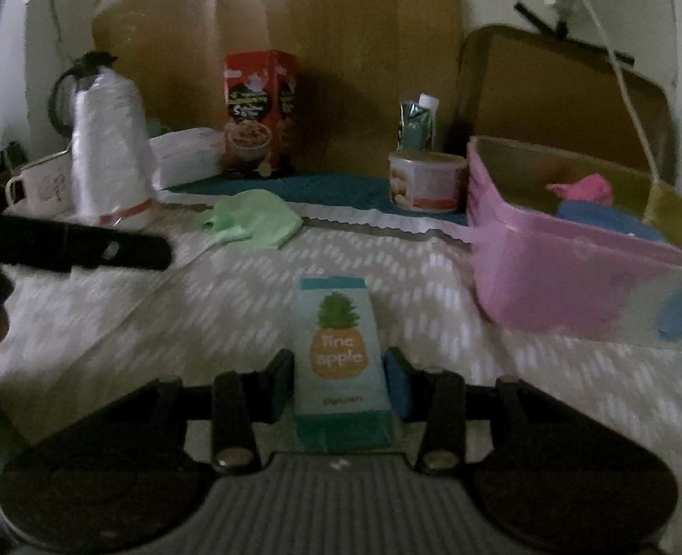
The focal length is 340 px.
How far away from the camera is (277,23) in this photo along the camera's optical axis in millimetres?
439

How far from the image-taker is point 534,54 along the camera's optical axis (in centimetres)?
35.2

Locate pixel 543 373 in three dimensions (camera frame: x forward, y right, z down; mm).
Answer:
(150, 103, 49)

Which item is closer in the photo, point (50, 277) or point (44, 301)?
point (44, 301)

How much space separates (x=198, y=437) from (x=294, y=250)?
0.169 metres

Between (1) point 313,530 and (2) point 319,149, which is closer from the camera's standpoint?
(1) point 313,530

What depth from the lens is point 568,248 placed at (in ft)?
0.485

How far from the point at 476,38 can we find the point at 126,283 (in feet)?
1.683

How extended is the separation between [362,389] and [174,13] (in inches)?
27.79

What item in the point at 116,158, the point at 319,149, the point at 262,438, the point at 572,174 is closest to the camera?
the point at 262,438

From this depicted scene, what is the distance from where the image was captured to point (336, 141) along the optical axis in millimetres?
515

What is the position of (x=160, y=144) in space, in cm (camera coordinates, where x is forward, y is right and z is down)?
(40.5, -24.6, -18.1)

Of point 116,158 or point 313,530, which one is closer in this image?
point 313,530

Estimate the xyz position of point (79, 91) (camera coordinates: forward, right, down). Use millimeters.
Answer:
(434, -481, -342)

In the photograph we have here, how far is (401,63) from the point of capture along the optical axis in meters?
0.429

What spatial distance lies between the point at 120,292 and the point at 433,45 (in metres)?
0.485

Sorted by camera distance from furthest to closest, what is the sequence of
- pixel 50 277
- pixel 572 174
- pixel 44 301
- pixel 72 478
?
1. pixel 572 174
2. pixel 50 277
3. pixel 44 301
4. pixel 72 478

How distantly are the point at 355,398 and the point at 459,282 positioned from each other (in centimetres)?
12.6

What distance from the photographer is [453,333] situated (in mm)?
174

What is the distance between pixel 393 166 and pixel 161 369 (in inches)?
11.27

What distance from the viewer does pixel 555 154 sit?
366 mm

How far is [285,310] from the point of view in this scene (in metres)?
0.198

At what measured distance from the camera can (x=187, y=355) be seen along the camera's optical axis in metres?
0.163
